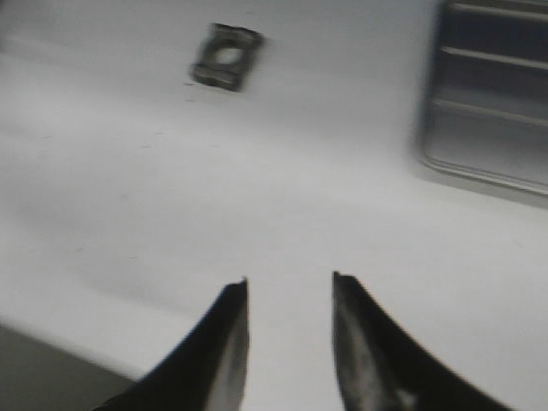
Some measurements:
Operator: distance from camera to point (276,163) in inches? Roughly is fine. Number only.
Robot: 14
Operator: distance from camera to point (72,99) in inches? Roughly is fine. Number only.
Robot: 16
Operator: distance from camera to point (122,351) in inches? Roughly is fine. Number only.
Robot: 12
